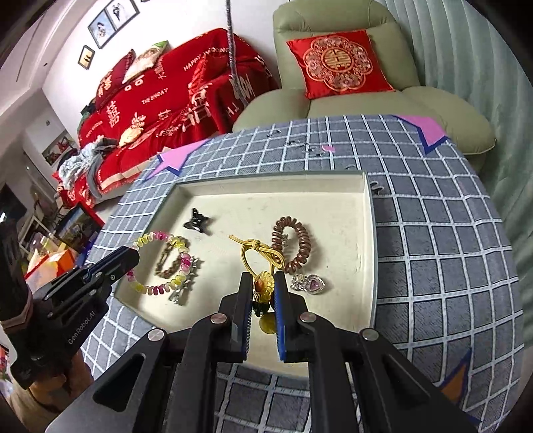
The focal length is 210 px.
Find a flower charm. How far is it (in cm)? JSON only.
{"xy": [263, 284], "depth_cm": 11.8}
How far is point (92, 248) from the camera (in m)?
0.366
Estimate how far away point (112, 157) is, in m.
1.259
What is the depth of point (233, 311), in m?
0.082
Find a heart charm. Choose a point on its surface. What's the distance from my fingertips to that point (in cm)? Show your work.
Where the fingertips would meet: pixel (262, 284), depth ~ 12.9 cm
Heart charm: pixel (313, 284), depth ~ 18.0 cm
Ahead = object depth - fingertip depth = 18.0 - 12.9 = 5.1 cm
Right of the fingertips ~ 4.7 cm
Down from the fingertips ~ 1.6 cm
Distance = sqrt(ahead**2 + right**2 + down**2) = sqrt(5.1**2 + 4.7**2 + 1.6**2) = 7.1 cm
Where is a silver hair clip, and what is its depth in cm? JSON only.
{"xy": [179, 291], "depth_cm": 22.2}
